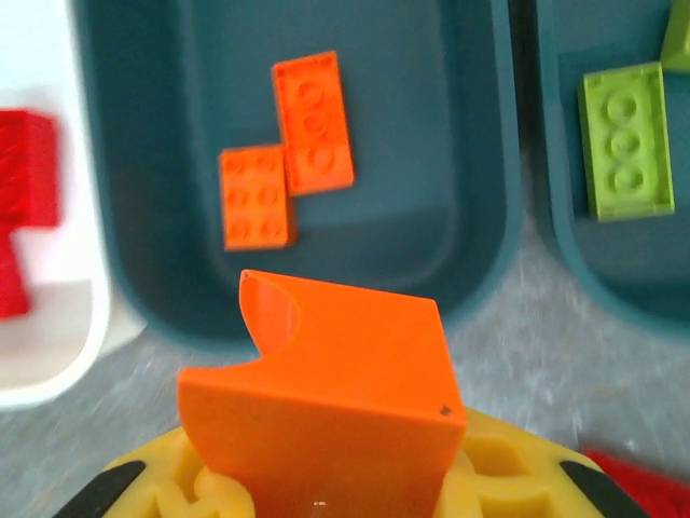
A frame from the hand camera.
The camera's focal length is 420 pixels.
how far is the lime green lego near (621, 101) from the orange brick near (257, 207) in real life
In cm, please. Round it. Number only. 17
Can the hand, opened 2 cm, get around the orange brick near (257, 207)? No.
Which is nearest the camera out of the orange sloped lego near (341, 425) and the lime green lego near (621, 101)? orange sloped lego
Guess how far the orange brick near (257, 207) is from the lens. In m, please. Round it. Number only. 0.21
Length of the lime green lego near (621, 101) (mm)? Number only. 67
